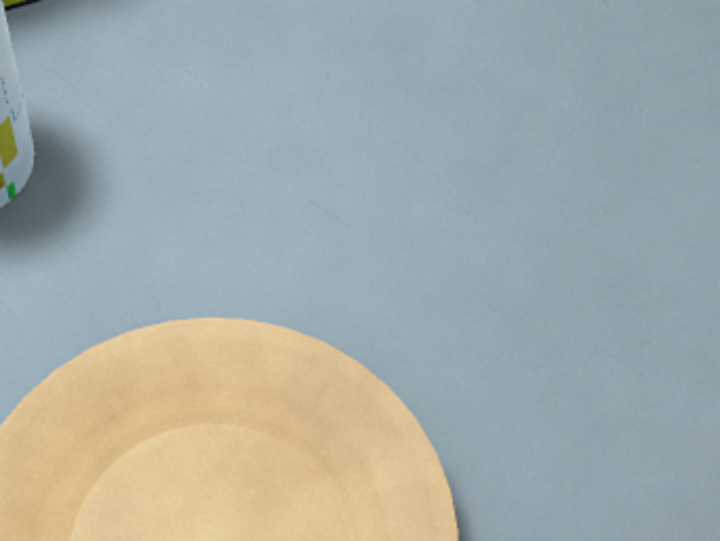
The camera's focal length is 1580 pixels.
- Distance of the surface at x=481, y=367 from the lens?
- About 69.6 cm from the camera.
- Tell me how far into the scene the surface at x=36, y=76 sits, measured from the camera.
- Roughly 76.1 cm from the viewpoint.
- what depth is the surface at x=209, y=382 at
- 67.4 cm, roughly.
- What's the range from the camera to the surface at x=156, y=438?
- Depth: 66.7 cm.
